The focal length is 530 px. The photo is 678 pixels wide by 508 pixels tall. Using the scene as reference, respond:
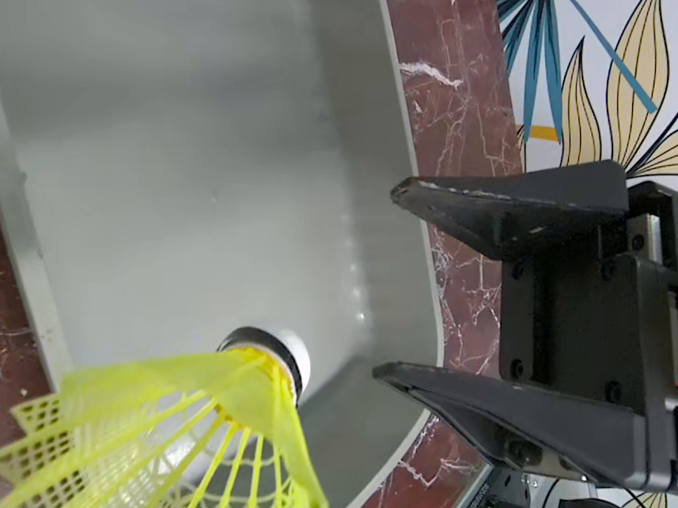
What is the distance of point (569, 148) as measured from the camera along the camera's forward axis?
0.698 metres

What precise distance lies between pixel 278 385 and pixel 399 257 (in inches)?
10.45

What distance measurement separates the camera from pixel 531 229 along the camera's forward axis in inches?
8.32

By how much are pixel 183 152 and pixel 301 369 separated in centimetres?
19.0

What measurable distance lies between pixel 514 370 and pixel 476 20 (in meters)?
0.484

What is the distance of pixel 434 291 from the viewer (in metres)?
0.383

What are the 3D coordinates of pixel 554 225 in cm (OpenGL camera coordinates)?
(8.1, 1.1, -20.7)

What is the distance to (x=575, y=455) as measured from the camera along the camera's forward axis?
0.541 ft

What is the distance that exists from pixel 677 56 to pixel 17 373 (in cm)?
68.5

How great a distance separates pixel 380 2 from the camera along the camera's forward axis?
0.346m

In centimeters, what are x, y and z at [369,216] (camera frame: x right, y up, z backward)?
(2.2, 2.7, -39.5)

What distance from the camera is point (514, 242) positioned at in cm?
22.6

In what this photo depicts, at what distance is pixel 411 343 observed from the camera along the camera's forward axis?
0.393 m

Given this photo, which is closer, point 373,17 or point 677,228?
point 677,228

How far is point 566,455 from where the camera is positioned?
166 mm

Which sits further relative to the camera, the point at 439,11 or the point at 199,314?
the point at 439,11

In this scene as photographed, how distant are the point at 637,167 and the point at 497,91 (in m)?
0.190

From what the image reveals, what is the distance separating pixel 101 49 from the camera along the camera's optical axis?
26.0cm

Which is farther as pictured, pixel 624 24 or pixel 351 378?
pixel 624 24

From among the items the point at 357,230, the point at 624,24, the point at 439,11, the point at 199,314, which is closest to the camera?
the point at 199,314

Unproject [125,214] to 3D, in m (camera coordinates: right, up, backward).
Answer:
(-0.110, 0.020, -0.268)

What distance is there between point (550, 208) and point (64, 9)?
0.235 m

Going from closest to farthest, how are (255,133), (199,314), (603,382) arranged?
(603,382) < (199,314) < (255,133)
